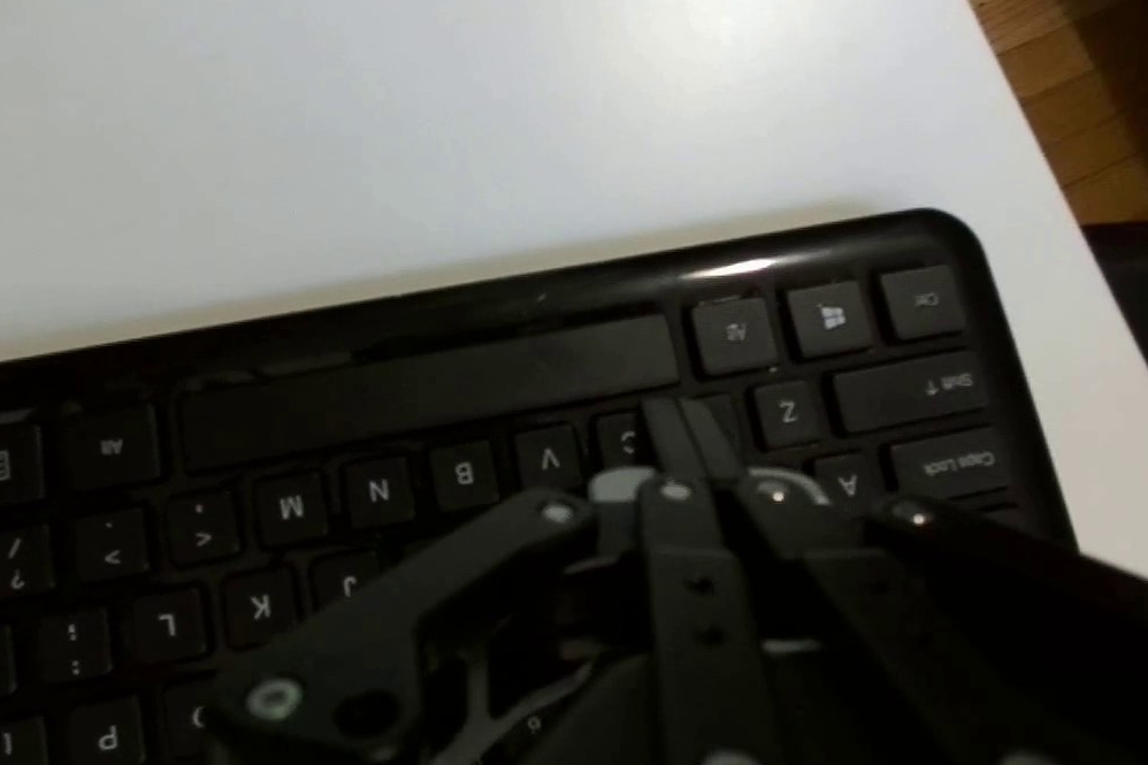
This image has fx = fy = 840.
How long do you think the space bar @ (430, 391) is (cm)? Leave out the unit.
11.0
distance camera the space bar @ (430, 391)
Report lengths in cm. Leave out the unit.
18.9
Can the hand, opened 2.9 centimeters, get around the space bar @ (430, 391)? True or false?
True.
